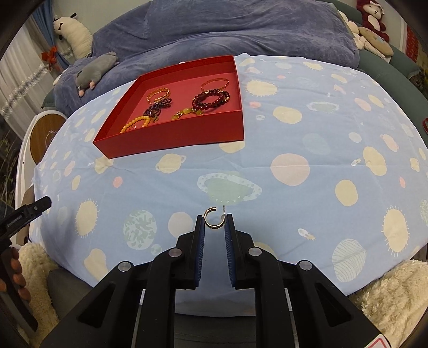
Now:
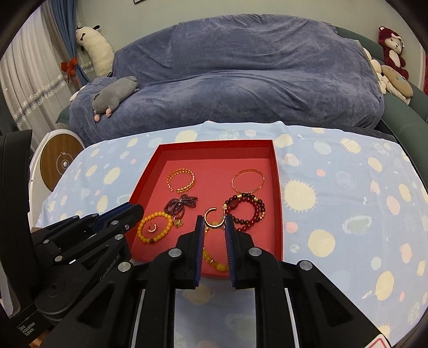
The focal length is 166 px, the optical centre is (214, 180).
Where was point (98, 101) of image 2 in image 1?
[81, 77]
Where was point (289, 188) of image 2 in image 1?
[251, 84]
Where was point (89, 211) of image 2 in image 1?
[77, 146]
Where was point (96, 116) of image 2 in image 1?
[80, 91]
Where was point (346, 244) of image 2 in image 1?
[314, 116]
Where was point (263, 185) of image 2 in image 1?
[228, 84]
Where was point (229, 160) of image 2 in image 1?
[199, 77]
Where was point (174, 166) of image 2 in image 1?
[153, 90]
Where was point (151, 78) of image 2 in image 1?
[130, 51]
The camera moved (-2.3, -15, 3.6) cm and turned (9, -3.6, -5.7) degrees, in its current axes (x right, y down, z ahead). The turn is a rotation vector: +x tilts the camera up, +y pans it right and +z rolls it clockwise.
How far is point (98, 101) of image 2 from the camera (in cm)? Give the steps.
In image 1: (81, 77)
Lens distortion: too large to triangulate
Depth by eye ≈ 85.7 cm
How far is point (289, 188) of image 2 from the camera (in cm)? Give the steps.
In image 1: (251, 84)
Lens distortion: too large to triangulate
Depth by eye ≈ 27.2 cm
